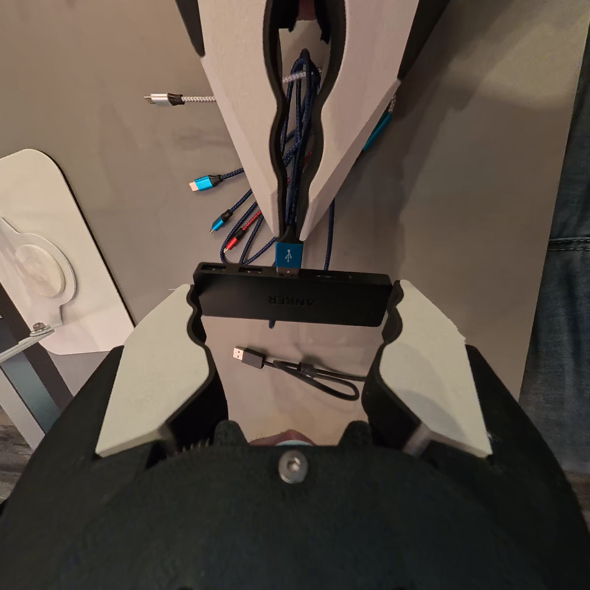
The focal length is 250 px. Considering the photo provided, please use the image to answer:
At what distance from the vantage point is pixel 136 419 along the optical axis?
6.1 cm

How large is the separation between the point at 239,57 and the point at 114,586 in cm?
12.0

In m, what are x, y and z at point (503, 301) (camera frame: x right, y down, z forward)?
(0.176, 0.006, 0.209)

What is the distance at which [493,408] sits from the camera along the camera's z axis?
0.063 metres

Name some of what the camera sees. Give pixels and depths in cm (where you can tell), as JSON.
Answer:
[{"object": "blue braided usb cable", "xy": [295, 178]}, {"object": "black usb hub", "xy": [335, 303], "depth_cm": 13.4}, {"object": "grey table", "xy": [447, 191], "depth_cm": 18.8}]

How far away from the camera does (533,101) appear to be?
16.1cm

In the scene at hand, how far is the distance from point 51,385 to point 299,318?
462 millimetres

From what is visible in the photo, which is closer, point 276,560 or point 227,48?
point 276,560

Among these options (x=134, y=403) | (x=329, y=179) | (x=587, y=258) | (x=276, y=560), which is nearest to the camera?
(x=276, y=560)

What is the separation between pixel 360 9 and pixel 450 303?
0.210m

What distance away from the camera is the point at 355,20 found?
0.069 metres

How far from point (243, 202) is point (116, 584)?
0.222 m

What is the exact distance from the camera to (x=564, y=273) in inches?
8.76

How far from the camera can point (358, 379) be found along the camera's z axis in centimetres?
26.3

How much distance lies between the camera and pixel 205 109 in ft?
0.656

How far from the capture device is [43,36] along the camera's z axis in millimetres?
203

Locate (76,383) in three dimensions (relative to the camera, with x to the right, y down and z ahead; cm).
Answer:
(-32.2, 13.0, 36.6)

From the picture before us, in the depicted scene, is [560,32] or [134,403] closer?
[134,403]
